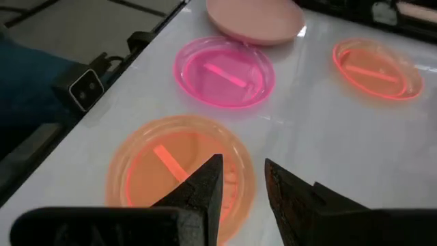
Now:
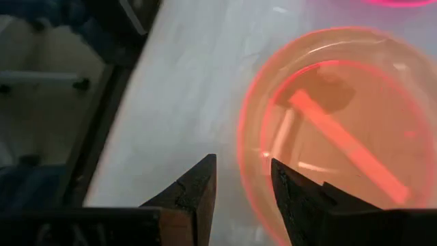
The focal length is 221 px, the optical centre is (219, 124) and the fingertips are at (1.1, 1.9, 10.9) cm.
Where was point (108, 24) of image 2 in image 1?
[65, 104]
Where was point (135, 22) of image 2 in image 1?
[78, 104]
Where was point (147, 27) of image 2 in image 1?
[87, 108]
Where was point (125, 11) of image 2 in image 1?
[72, 99]
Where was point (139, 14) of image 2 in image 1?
[82, 102]
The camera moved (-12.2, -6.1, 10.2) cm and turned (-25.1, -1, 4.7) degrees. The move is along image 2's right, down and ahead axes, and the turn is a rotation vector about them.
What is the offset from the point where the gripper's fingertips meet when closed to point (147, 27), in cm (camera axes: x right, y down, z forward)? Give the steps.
In image 1: (87, 108)
Lens distortion: small
Corrected for the turn = (87, 108) rotated by (25.1, 1, -4.7) degrees = (70, 14)
Parallax in x = 70 − 147 = -77 px
Pixels from centre = 70 − 219 = -149 px
Depth = (focal length × move right − pixels from centre × move ahead) ÷ parallax = (221 × (-12.2) − (-149) × 10.2) ÷ (-77) = (-2696.2 − (-1519.8)) ÷ (-77) = -1176.4 ÷ (-77) = 15.3 cm
Right of the camera = (x − centre x) × depth ÷ focal length = (147 − 219) × 15.3 ÷ 221 = -5.0 cm
Down from the camera = (y − centre y) × depth ÷ focal length = (27 − 124) × 15.3 ÷ 221 = -6.7 cm
Offset = (right, down, depth) − fingertips = (-5.0, -6.7, 15.3) − (1.1, 1.9, 10.9) = (-6.1, -8.6, 4.4) cm
Between the fingers? no
